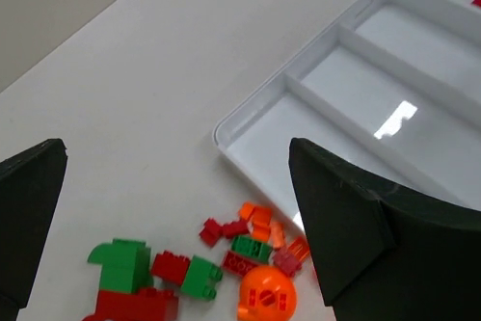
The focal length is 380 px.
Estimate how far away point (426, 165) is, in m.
0.33
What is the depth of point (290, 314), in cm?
30.5
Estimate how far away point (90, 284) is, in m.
0.37
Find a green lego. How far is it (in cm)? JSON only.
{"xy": [203, 274], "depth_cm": 31.8}
